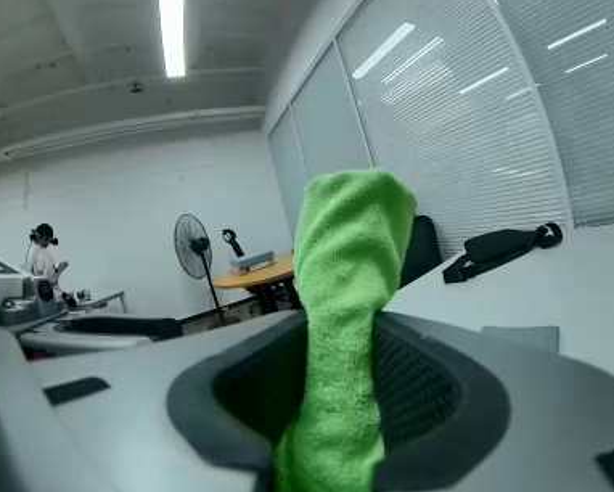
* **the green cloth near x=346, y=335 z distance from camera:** 0.10 m.
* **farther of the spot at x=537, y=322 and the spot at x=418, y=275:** The spot at x=418, y=275.
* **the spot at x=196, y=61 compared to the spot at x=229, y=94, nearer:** The spot at x=196, y=61.
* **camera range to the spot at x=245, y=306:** 3.45 m.
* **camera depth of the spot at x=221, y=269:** 3.38 m.
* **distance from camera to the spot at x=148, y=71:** 2.50 m.
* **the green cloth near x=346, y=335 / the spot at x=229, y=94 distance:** 3.93 m.
